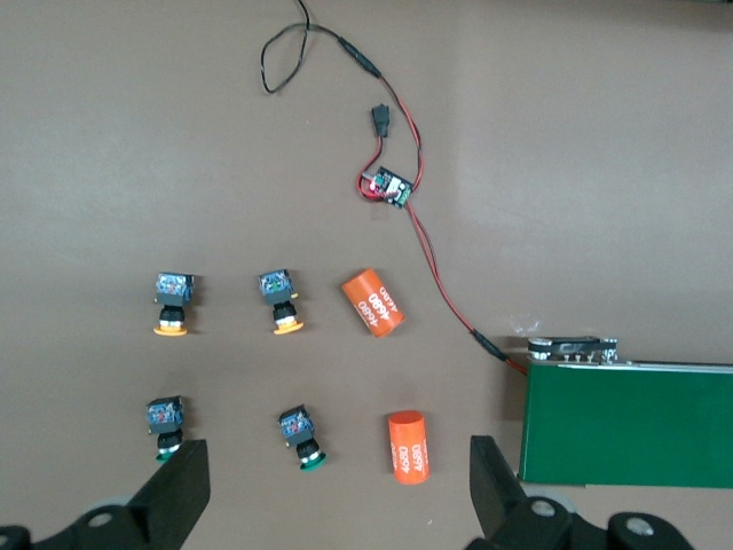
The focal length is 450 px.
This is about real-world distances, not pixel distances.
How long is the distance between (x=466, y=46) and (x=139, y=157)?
0.43 meters

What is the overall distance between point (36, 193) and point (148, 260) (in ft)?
0.53

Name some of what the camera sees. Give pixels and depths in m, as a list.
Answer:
- green caps (167, 424): 0.566 m
- yellow caps (172, 303): 0.552 m

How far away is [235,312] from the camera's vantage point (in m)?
0.58

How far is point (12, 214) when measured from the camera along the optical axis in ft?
1.82

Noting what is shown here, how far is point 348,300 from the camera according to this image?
1.917 ft

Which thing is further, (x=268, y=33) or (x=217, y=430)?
(x=217, y=430)

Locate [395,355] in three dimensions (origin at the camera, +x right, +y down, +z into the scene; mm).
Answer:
(34, 101, 593)

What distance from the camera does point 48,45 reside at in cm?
53.6

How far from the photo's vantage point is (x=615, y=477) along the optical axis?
0.54 meters

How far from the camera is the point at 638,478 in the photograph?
0.54m

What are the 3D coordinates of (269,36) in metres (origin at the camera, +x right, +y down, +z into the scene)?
(-0.124, -0.301, 0.543)

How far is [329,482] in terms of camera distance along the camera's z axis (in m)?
0.61

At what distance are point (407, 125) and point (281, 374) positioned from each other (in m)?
0.36

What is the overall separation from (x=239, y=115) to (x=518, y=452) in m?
0.58

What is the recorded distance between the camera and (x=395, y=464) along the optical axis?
57.3 cm

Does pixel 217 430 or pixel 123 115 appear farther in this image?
pixel 217 430
